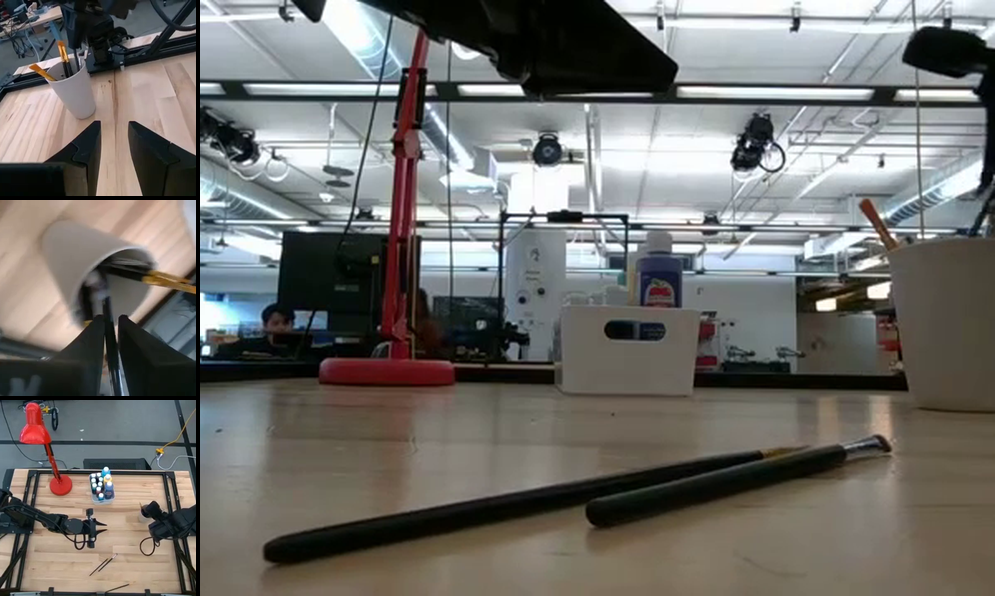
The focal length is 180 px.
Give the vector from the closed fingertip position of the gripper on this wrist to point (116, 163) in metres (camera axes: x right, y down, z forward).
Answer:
(0.021, 0.093, 0.193)

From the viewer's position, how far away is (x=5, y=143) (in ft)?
1.385

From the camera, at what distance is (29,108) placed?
1.656 ft

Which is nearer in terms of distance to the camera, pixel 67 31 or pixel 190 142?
pixel 190 142

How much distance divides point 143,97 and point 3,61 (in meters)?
3.701

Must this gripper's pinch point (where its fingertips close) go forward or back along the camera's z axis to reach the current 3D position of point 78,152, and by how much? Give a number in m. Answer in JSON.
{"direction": "back", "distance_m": 0.042}

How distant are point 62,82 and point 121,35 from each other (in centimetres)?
39.9

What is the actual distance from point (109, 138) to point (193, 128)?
0.506 ft

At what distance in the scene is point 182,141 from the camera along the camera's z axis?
0.298 metres

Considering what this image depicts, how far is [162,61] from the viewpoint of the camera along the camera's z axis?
495mm

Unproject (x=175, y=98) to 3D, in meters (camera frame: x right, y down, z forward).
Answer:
(0.167, 0.002, 0.377)

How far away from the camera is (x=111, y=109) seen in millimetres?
408

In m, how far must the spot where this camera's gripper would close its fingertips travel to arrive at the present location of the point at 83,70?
0.249

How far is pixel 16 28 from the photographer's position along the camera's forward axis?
1769 millimetres

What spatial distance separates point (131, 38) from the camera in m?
0.652

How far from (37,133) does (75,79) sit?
175mm

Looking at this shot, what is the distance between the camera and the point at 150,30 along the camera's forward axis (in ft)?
8.907

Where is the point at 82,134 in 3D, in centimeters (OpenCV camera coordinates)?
(-0.8, 1.8, 8.6)

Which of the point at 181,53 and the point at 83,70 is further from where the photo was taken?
the point at 181,53

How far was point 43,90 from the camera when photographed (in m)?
0.560

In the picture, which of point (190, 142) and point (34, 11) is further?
point (34, 11)

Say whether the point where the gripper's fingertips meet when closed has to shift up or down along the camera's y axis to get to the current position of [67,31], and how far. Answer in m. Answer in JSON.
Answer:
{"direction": "up", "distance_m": 0.141}

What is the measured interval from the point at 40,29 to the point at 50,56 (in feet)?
3.746

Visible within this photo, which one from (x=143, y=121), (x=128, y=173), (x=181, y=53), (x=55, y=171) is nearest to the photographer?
(x=55, y=171)

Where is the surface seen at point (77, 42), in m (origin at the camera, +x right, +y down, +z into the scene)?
(-0.039, -0.104, 0.329)

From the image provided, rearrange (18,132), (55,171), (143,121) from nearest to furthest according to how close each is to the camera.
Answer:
(55,171), (143,121), (18,132)

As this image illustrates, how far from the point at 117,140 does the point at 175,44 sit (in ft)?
1.166
